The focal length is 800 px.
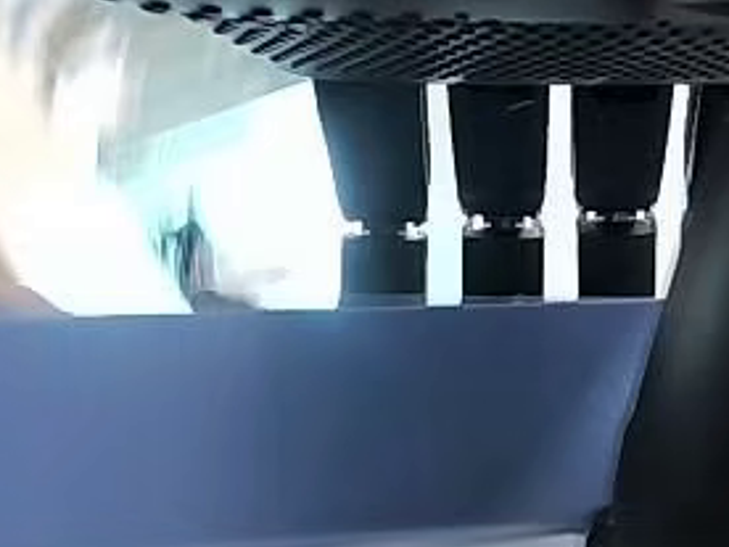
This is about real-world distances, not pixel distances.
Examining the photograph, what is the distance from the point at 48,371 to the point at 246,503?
0.094 ft

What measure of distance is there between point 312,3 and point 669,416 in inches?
1.83

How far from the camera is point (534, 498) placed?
89 millimetres

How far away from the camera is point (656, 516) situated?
0.072 metres

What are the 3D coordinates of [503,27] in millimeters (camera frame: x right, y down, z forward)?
(13, -23, 74)

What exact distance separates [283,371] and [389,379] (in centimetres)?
1.2

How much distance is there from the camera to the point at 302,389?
0.099m

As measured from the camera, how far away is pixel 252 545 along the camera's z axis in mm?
94

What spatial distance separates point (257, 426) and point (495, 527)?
0.097 ft

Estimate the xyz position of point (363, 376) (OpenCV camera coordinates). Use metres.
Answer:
(0.000, 0.012, 0.099)

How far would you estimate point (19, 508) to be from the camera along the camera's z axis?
10.0cm

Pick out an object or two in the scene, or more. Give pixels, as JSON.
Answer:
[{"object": "folder", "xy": [173, 416]}]

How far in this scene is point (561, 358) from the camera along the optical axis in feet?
0.316

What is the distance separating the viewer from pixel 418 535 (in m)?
0.091

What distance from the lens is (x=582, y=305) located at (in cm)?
10.0
